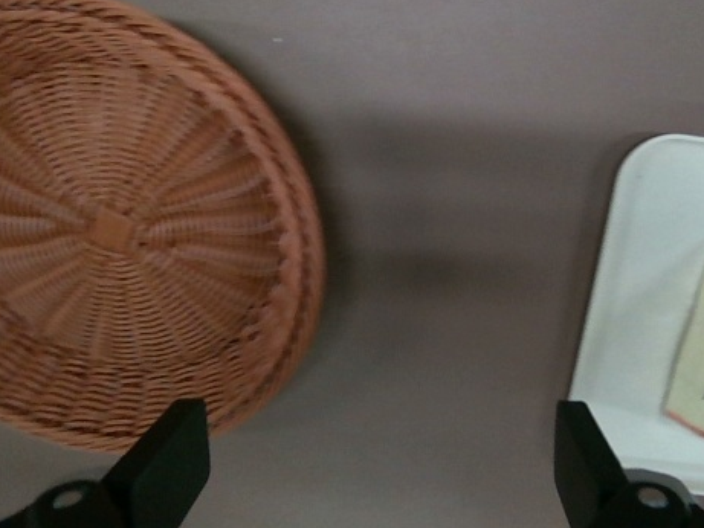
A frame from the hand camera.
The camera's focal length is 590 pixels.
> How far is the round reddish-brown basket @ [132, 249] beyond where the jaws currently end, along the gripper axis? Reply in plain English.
0.236 metres ahead.
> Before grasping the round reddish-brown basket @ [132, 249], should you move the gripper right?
No.
